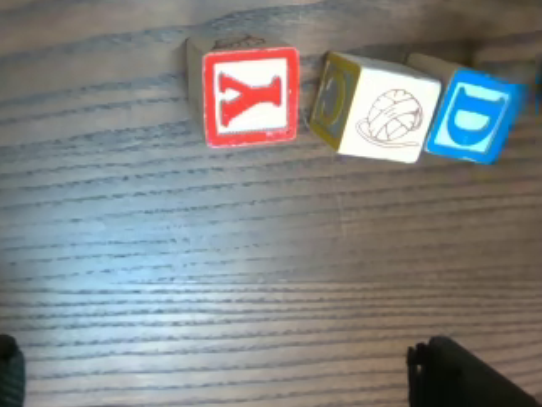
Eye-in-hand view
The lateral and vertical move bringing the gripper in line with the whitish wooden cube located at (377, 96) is 0.054 m to the right and 0.017 m up.
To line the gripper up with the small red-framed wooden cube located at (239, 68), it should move 0.008 m to the right and 0.028 m up.
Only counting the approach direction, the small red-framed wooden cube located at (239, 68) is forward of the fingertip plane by 0.090 m.
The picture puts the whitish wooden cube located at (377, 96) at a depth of 0.176 m.
